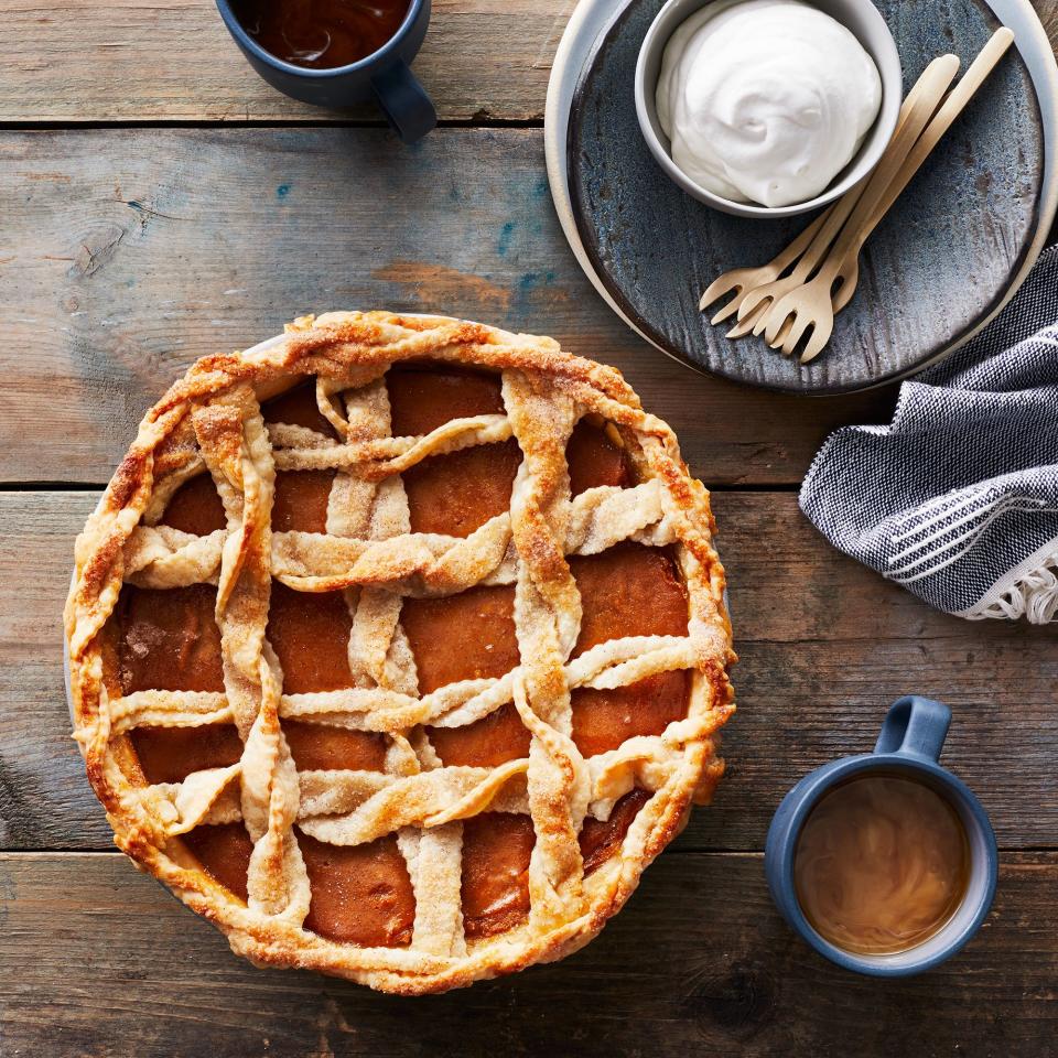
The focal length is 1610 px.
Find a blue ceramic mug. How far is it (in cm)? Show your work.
Position in the image: (918, 763)
Edge pixels: (872, 974), (909, 694)
Span in the image = √((909 - 872)² + (974 - 694)²) = 282 px
Actual span ≈ 10.6 cm
Distance from the camera = focal length · actual span / span in the image = 1610 · 10.6 / 282 = 60.5 cm
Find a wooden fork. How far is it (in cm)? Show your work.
Position in the image: (871, 215)
Edge pixels: (781, 347), (1003, 30)
Span in the image = √((1003 - 781)² + (347 - 30)²) = 387 px
Actual span ≈ 15.1 cm
Distance from the camera = focal length · actual span / span in the image = 1610 · 15.1 / 387 = 62.8 cm
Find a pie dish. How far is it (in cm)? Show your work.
Position in the image: (401, 648)
Edge pixels: (379, 312), (418, 990)
Span in the image = √((418 - 379)² + (990 - 312)²) = 679 px
Actual span ≈ 24.8 cm
Distance from the camera = focal length · actual span / span in the image = 1610 · 24.8 / 679 = 58.8 cm
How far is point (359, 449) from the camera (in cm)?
58.7
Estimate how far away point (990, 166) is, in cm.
62.4
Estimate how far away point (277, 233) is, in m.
0.666
